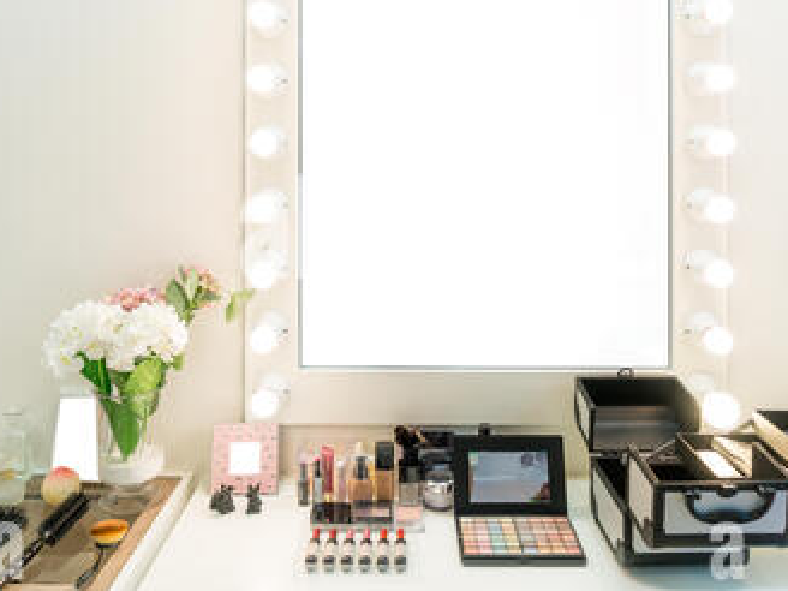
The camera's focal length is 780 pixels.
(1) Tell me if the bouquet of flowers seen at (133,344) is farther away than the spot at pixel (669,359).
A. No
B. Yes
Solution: A
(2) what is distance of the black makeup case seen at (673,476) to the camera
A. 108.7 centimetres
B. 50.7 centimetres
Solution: A
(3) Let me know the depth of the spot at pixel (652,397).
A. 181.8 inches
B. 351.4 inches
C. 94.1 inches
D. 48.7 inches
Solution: D
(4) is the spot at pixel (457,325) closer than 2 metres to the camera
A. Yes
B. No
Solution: A
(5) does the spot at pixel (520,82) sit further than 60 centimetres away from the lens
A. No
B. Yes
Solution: B
